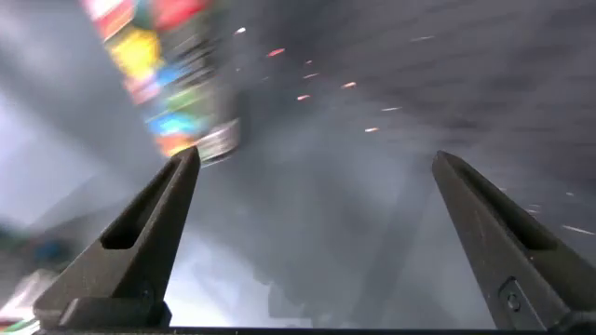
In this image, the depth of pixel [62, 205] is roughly 0.271 m.
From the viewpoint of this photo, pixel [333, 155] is 0.332 m away.
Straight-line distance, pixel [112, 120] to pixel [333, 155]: 0.241 m.
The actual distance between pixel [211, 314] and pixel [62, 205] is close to 0.168 m.
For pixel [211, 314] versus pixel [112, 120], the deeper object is pixel [112, 120].
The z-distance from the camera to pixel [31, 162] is 0.294 m.
